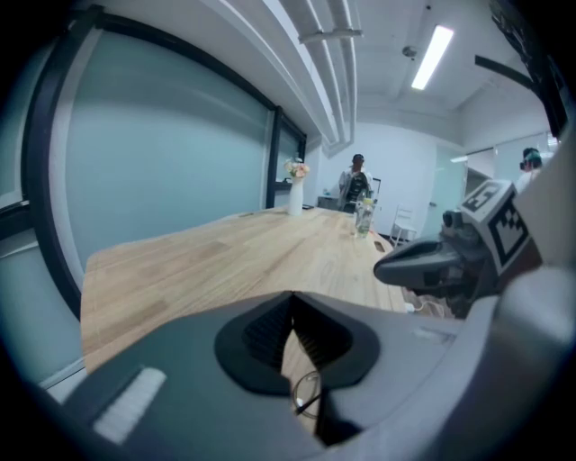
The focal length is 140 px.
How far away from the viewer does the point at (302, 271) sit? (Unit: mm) 313
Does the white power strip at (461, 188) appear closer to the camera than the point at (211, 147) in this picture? can't see any white power strip
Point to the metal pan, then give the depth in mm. not in frame
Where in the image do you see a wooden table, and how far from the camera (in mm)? (226, 262), 314 mm
